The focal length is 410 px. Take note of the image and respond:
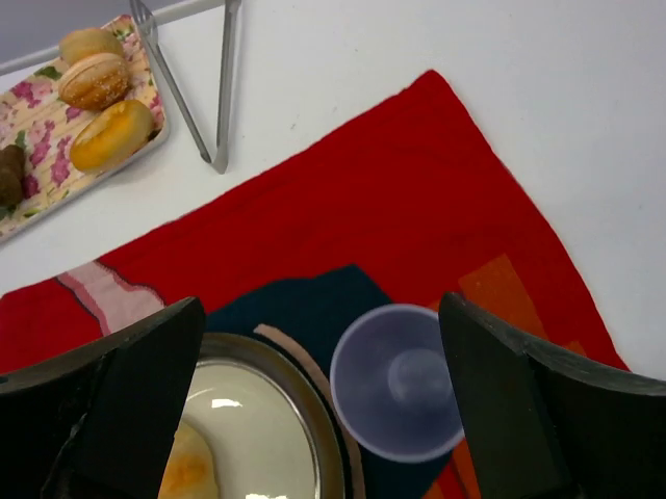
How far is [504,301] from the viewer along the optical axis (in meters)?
0.301

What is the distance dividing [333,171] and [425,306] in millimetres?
145

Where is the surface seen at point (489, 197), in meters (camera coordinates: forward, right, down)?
(0.328, 0.124, -0.044)

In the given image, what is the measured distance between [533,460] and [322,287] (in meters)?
0.270

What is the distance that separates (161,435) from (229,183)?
329 millimetres

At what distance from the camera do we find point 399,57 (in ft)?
1.308

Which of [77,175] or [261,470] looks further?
[77,175]

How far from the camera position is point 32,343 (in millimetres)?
417

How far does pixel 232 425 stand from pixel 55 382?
280 mm

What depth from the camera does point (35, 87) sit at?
0.543 m

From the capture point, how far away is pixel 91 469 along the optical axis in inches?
3.22

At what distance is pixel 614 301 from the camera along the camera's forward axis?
287mm

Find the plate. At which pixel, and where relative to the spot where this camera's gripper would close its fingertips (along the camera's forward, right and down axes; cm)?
(224, 403), offset (18.5, -8.5, 10.5)

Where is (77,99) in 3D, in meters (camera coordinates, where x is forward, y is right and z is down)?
(0.461, -0.292, -0.174)

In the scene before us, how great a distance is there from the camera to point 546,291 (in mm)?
294

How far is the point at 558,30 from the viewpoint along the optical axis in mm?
358

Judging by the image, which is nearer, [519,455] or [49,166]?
[519,455]

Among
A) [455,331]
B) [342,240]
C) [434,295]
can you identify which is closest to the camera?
[455,331]
